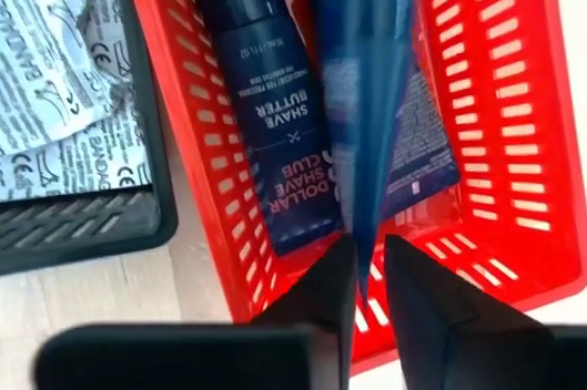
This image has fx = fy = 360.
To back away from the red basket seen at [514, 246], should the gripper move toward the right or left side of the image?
left
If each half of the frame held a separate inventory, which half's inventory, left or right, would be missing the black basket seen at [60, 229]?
right
